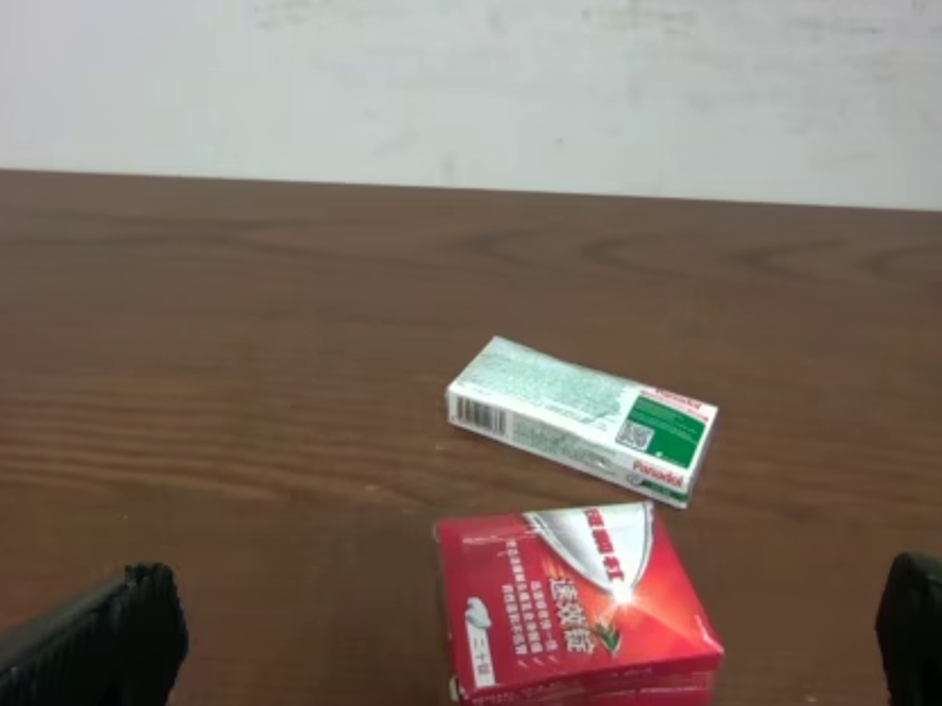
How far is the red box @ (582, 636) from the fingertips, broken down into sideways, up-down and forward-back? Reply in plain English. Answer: That's 2.2 centimetres right, 11.7 centimetres down and 9.6 centimetres forward.
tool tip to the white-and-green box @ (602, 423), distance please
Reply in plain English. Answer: Roughly 23.9 centimetres.
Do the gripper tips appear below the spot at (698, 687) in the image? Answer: No.
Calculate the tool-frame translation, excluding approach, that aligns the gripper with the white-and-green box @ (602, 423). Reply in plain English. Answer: The in-plane displacement from the gripper axis to the white-and-green box @ (602, 423) amounts to 4.0 centimetres right and 10.9 centimetres down.
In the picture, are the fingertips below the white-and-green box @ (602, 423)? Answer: Yes.
